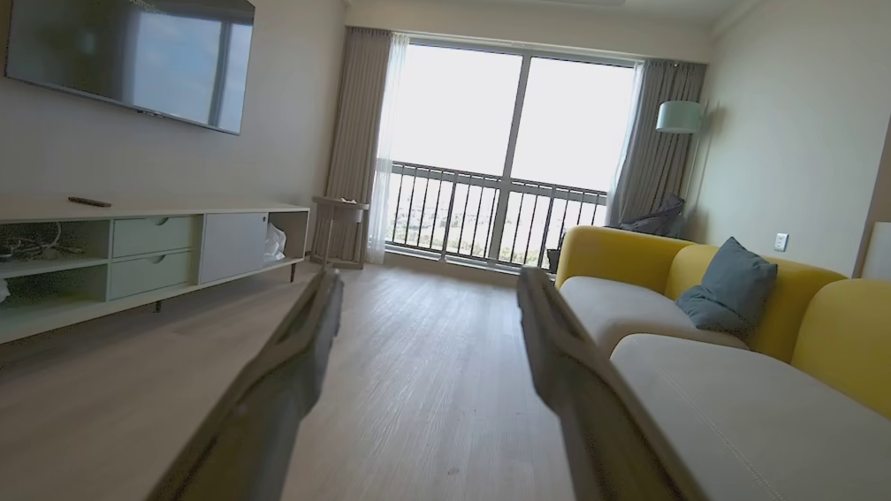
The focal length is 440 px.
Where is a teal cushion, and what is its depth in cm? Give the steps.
Pixel: (723, 302)
Edges: (706, 329), (753, 254)
Size in the image = √((753 - 706)² + (329 - 254)²) = 89 px
Real size ≈ 31.2 cm
Distance from the camera = focal length × real size / size in the image = 440 × 31.2 / 89 = 154.2 cm
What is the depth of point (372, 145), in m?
3.424
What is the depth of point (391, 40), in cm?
345.6
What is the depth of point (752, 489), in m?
0.681
